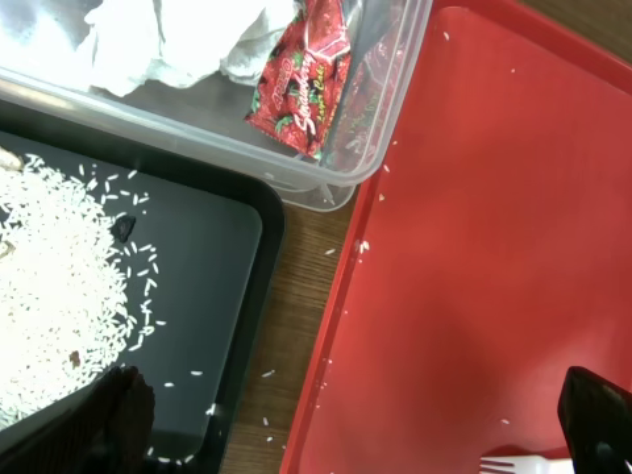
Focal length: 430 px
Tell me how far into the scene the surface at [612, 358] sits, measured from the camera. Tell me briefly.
About 33.6 cm from the camera.
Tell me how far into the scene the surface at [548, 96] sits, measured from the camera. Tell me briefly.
About 33.2 cm from the camera.
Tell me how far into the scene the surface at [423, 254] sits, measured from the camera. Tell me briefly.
About 30.4 cm from the camera.
